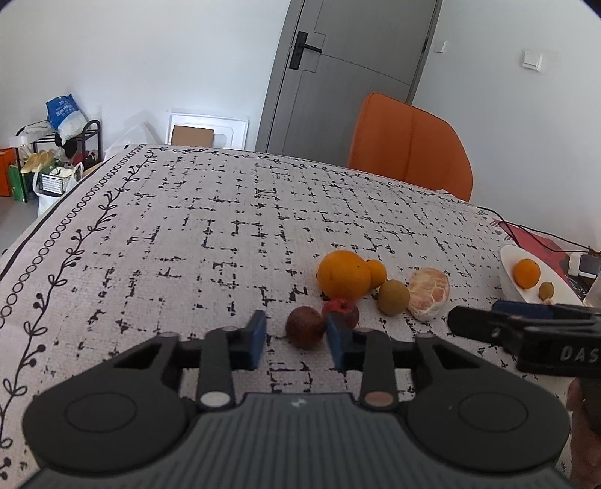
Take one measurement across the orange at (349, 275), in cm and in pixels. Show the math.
True span ≈ 3.9 cm
Edges: (317, 271), (371, 278)
Apparent span = √((371 - 317)² + (278 - 271)²) = 54 px
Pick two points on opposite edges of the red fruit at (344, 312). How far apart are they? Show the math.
True span ≈ 2.4 cm
Edges: (325, 303), (359, 319)
Apparent span = √((359 - 325)² + (319 - 303)²) = 38 px
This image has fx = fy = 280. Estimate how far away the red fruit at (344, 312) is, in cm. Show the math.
Distance from the camera = focal length × true span / apparent span = 280 × 2.4 / 38 = 17.7 cm
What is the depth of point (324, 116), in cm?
150.6
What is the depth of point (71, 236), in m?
0.178
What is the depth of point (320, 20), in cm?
114.3
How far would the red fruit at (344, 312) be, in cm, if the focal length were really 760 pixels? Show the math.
Distance from the camera = focal length × true span / apparent span = 760 × 2.4 / 38 = 48.0 cm
